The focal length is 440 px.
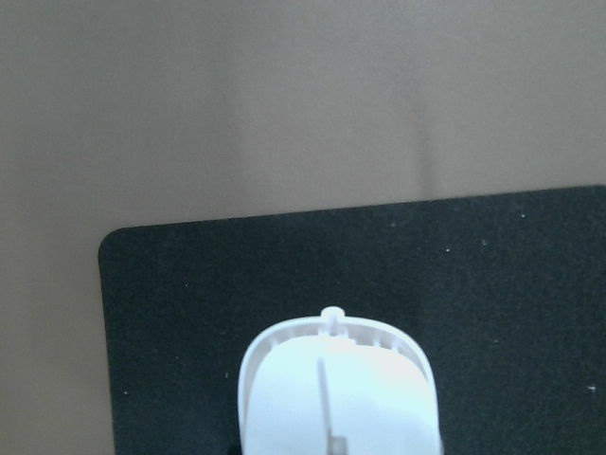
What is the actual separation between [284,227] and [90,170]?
7.9 cm

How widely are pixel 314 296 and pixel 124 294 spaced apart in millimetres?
74

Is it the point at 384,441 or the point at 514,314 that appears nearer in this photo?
the point at 384,441

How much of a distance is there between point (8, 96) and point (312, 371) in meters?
0.16

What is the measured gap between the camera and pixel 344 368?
5.61 inches

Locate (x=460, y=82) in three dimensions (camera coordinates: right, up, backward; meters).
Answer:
(0.062, 0.057, -0.172)

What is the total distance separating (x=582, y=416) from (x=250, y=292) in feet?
0.45

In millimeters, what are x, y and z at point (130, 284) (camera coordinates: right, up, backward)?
(-67, -22, -171)

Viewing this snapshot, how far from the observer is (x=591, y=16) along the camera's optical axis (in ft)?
0.56

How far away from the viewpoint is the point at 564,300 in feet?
0.56

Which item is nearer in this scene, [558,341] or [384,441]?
[384,441]

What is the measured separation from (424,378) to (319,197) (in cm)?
8.1

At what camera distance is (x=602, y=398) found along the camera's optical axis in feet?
0.56

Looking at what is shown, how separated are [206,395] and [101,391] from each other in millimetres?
41

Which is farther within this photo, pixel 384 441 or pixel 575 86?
pixel 575 86

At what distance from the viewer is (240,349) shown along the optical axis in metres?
0.17

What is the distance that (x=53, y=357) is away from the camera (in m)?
0.17

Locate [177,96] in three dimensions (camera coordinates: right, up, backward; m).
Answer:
(-0.049, 0.052, -0.171)

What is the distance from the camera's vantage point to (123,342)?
171 mm

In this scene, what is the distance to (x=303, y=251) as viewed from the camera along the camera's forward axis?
0.560 ft

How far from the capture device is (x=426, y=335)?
0.559ft
